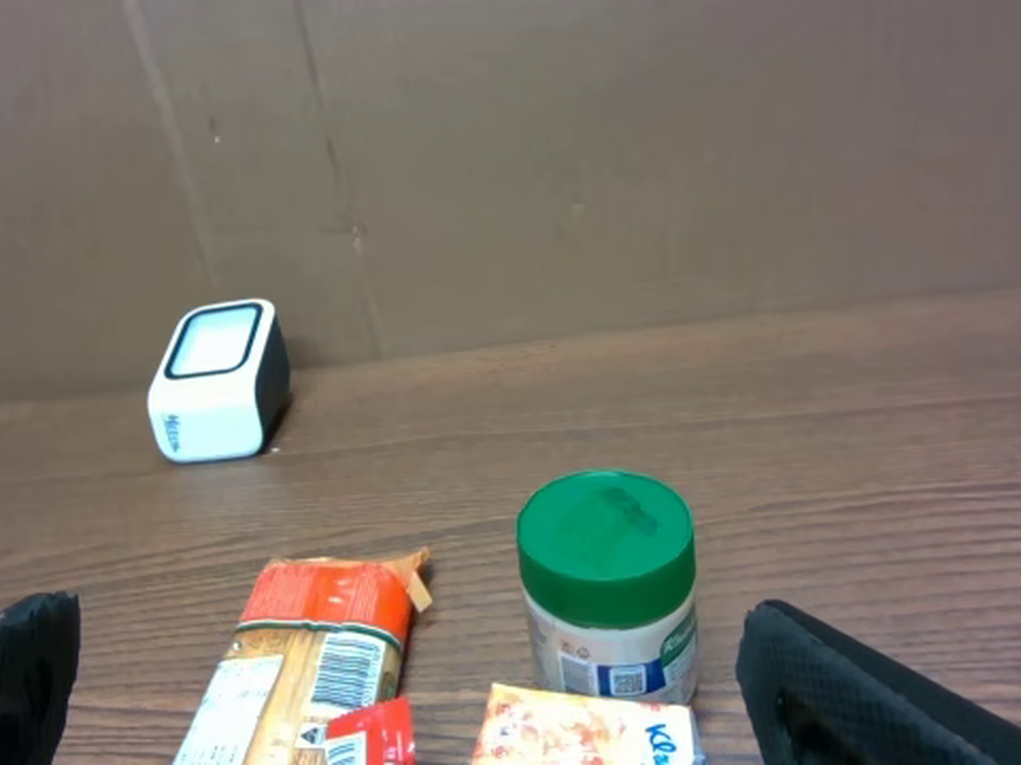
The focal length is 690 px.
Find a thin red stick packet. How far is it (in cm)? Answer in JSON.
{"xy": [356, 729], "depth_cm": 25.8}
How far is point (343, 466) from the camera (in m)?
0.496
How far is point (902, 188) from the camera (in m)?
0.520
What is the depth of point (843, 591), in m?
0.313
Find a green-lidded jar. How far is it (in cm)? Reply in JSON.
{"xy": [605, 521], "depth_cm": 26.2}
